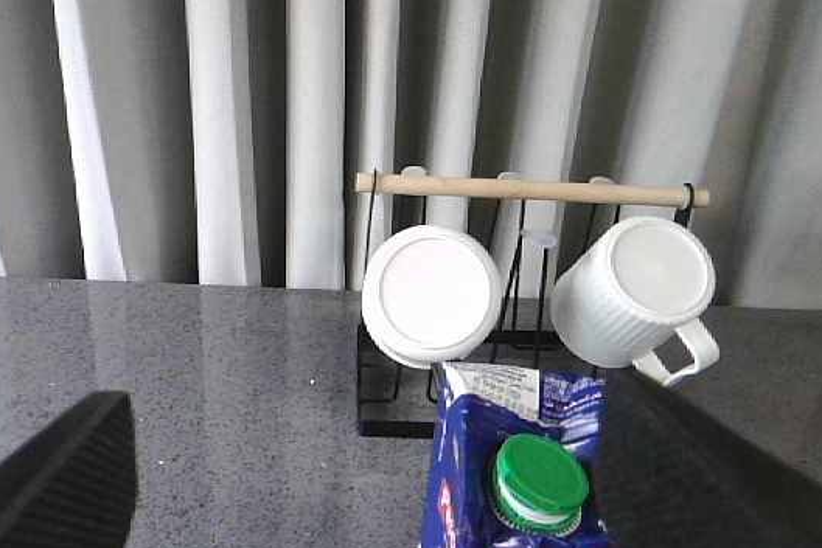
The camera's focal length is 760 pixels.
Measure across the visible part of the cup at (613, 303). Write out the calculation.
Actual size ≈ 10.8 cm
Opposite edges: (552, 307), (710, 297)
Apparent size = √((710 − 552)² + (307 − 297)²) = 158 px
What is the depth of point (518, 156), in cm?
66.7
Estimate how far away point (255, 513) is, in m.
0.478
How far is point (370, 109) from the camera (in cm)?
63.1
